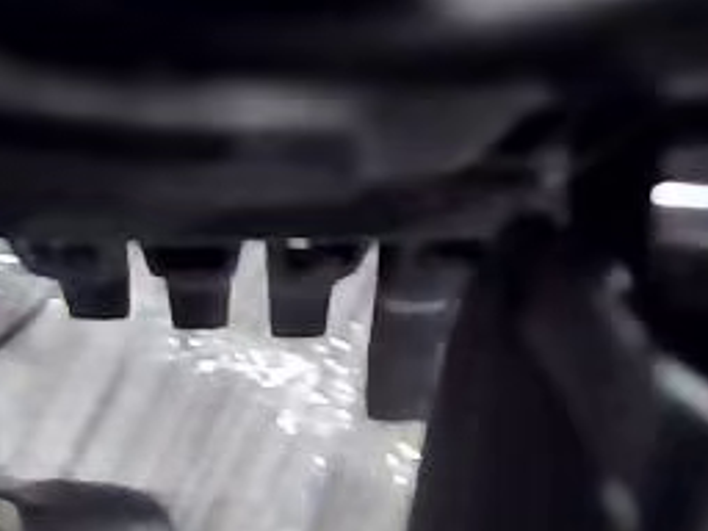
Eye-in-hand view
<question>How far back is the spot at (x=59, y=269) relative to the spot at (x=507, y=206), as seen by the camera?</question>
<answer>0.038 m.</answer>
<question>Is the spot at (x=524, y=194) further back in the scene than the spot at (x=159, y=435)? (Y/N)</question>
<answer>N.</answer>
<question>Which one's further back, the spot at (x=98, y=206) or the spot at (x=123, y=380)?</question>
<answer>The spot at (x=123, y=380).</answer>
